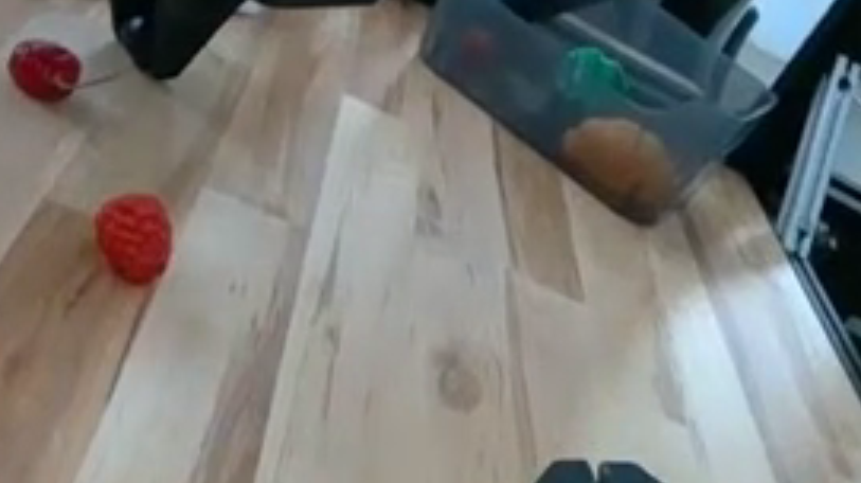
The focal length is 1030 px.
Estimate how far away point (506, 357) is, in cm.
41.3
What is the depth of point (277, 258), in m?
0.380
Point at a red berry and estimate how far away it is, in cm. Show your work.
Location: (135, 227)
Edges: (133, 195), (133, 281)
Apparent span = 281 - 195 = 86 px
Physical span ≈ 2.7 cm
Distance = focal length · physical span / apparent span = 1030 · 2.7 / 86 = 32.3 cm
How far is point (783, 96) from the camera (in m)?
0.765
